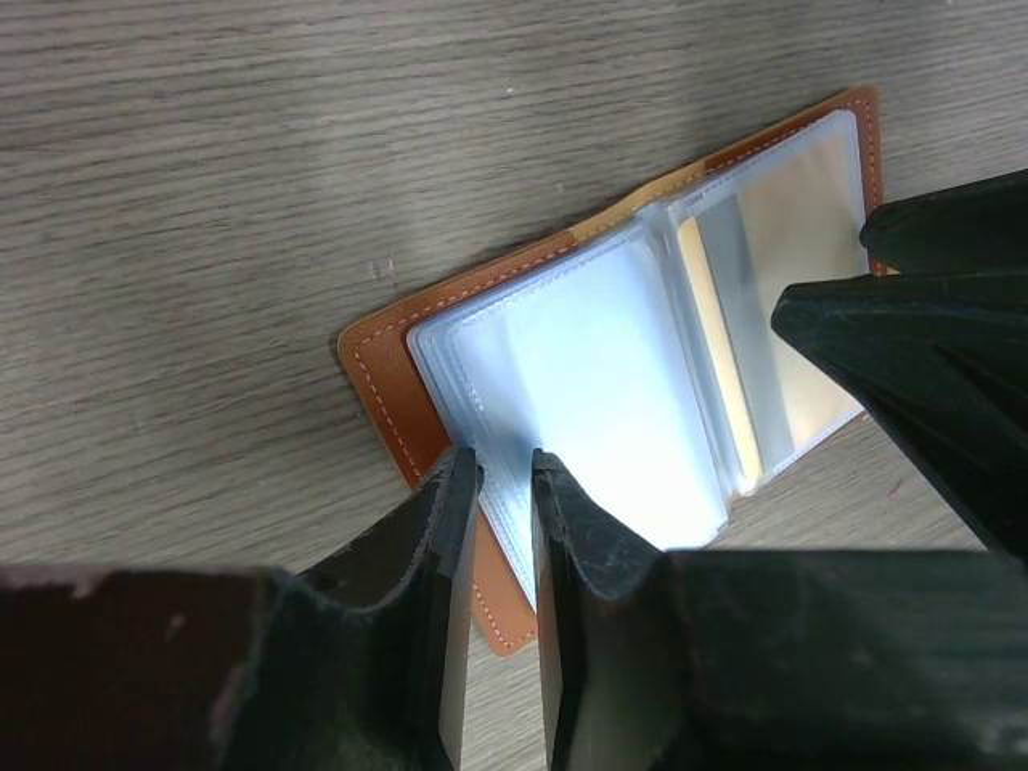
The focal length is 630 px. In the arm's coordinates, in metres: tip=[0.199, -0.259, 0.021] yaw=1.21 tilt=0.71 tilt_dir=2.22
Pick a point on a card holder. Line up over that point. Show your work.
Card holder: pixel (562, 344)
Going straight down, the gripper lands at: (497, 463)
Gap right in the picture ≈ 0.016 m
Gap up in the picture ≈ 0.028 m
Picture right, in the arm's axes = (cos(yaw), sin(yaw)) = (cos(1.21), sin(1.21)) = (0.353, 0.936)
Picture up, in the arm's axes = (-sin(yaw), cos(yaw)) = (-0.936, 0.353)
Move = gap right * picture right + gap up * picture up = 0.016 * (0.353, 0.936) + 0.028 * (-0.936, 0.353) = (-0.021, 0.025) m
New position = tip + move = (0.199, -0.259) + (-0.021, 0.025) = (0.178, -0.234) m
Length of the move = sqrt((-0.021)^2 + 0.025^2) = 0.033 m
Lined up to begin with (within 0.02 m)? 0.033 >= 0.02, so no
